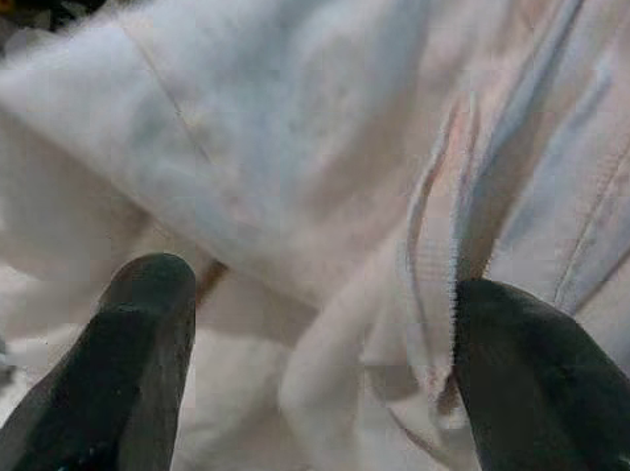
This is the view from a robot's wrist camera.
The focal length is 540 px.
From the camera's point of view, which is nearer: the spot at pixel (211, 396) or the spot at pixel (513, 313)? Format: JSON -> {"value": "spot at pixel (513, 313)"}
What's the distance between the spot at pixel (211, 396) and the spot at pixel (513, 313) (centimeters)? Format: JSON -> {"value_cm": 8.5}
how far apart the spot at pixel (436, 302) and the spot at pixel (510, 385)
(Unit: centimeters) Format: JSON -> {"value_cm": 1.9}
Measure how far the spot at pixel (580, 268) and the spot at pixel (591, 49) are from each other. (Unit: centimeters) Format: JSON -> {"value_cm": 4.0}
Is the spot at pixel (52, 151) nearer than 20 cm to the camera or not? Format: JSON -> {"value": true}
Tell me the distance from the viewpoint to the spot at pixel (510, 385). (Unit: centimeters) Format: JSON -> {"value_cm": 7.6}
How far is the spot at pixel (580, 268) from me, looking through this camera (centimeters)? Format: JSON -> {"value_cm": 10.1}
